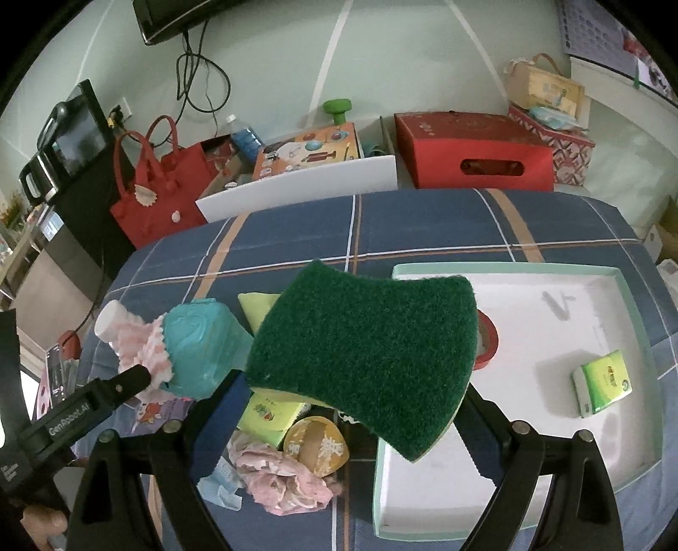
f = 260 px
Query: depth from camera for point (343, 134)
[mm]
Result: 479mm
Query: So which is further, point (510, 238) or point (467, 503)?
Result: Point (510, 238)
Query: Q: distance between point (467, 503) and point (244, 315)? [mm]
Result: 290mm
